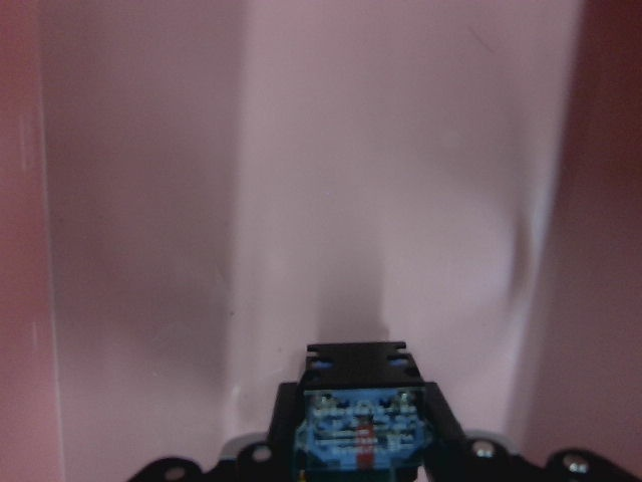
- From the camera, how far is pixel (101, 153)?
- roughly 13.9 cm
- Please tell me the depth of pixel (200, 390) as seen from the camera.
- roughly 15.9 cm
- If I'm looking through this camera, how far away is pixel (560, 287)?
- roughly 15.4 cm
